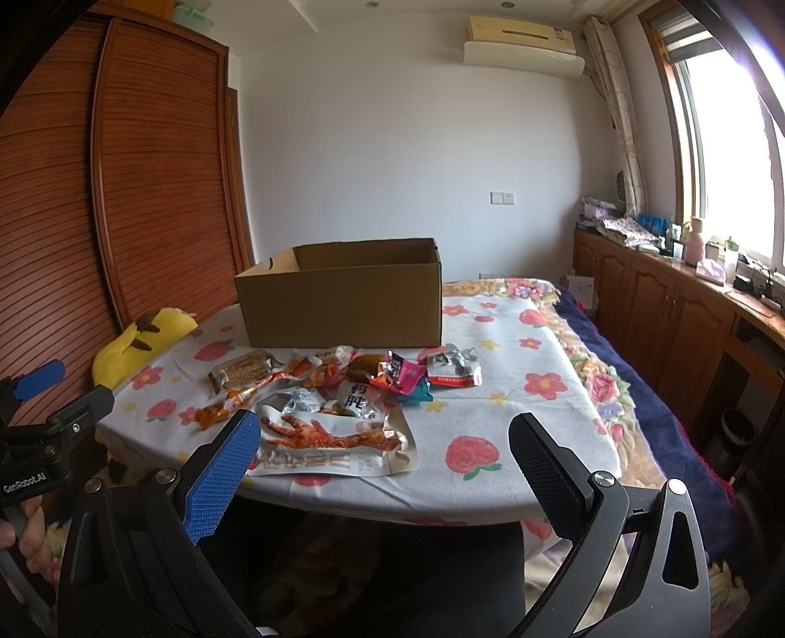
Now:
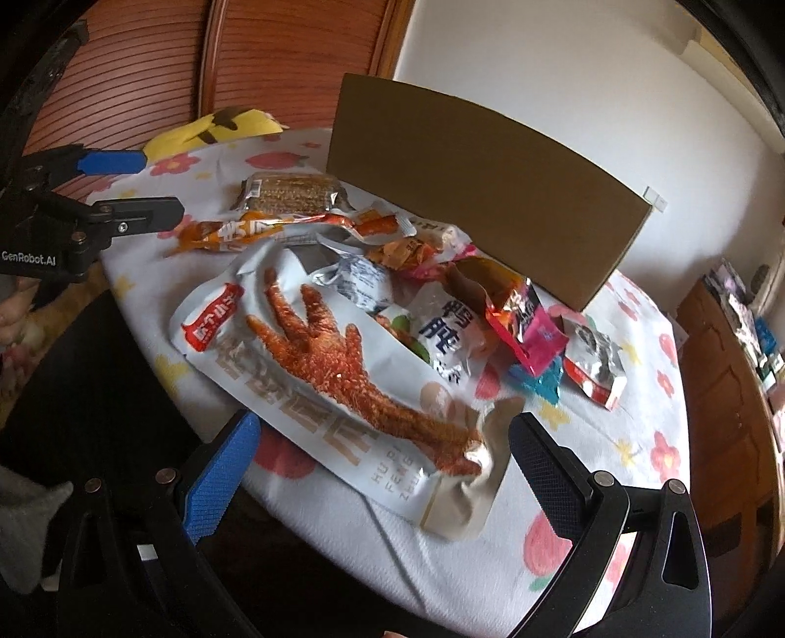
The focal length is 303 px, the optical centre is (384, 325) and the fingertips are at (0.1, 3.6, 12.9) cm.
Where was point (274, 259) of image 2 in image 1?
[261, 412]
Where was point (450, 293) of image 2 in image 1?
[352, 382]
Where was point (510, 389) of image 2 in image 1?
[403, 407]
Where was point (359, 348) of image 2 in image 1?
[321, 426]
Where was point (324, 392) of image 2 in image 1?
[318, 447]
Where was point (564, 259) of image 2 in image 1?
[410, 325]
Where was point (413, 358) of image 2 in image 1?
[346, 418]
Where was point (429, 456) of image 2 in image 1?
[374, 447]
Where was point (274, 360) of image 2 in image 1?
[291, 449]
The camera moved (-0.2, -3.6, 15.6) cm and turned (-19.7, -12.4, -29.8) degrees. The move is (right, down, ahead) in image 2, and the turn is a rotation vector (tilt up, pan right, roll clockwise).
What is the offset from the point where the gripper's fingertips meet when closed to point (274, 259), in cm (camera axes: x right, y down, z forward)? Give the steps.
Same point in image 1: (261, 412)
Lens distortion: too large to triangulate
Depth by eye ≈ 13.0 cm
Right of the camera ≈ -5.1 cm
Down from the camera ≈ -3.0 cm
Offset = (right, down, depth) − fingertips = (-5.1, -3.0, 13.0) − (0.1, 3.6, 12.9) = (-5.2, -6.6, 0.1) cm
Would the fingertips close on that exact spot? no
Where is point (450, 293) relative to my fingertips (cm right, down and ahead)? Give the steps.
Same point in image 1: (352, 382)
Lens distortion: too large to triangulate
Depth by eye ≈ 15.5 cm
Right of the camera = (x − centre x) × depth ÷ focal length = (450 − 384) × 15.5 ÷ 303 = 3.4 cm
Down from the camera = (y − centre y) × depth ÷ focal length = (293 − 325) × 15.5 ÷ 303 = -1.6 cm
Offset = (right, down, depth) − fingertips = (3.4, -1.6, 15.5) − (0.1, 3.6, 12.9) = (3.3, -5.2, 2.6) cm
Would the fingertips close on that exact spot? no
